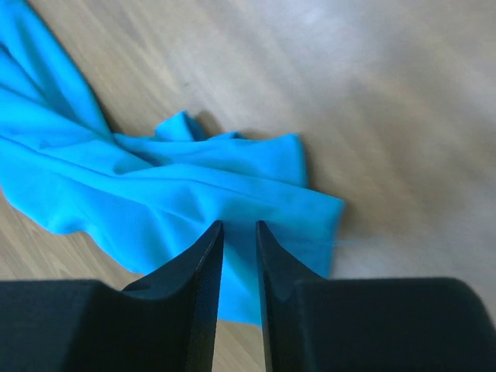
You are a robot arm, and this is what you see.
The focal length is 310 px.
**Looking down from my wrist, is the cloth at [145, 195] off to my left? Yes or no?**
Yes.

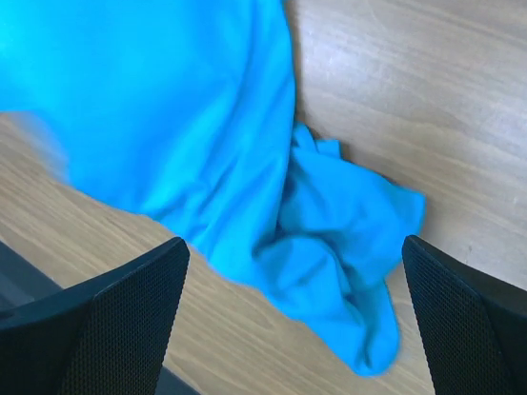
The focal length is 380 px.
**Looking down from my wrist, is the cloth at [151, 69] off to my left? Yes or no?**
Yes.

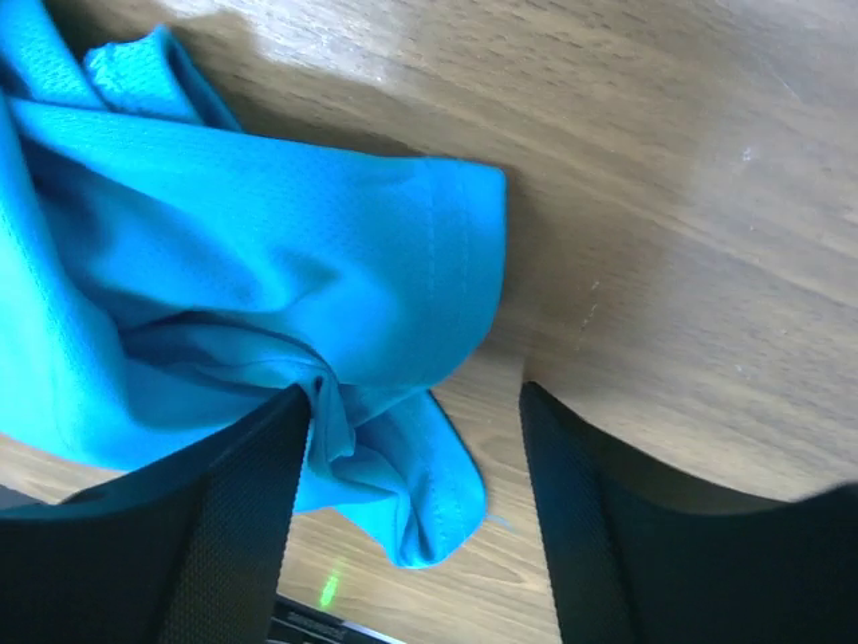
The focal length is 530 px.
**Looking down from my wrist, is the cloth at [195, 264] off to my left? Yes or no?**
Yes.

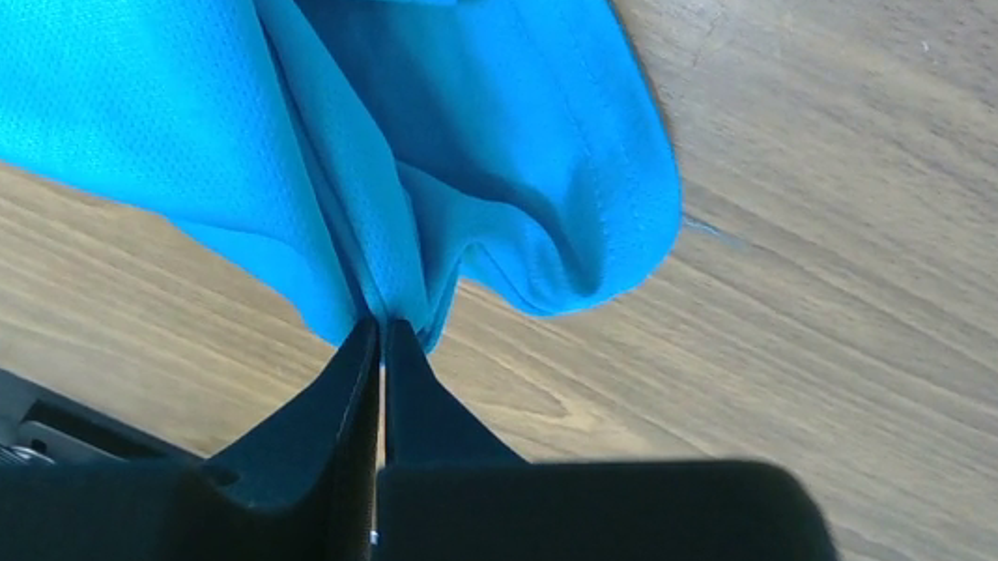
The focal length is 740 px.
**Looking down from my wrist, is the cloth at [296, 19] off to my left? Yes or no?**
Yes.

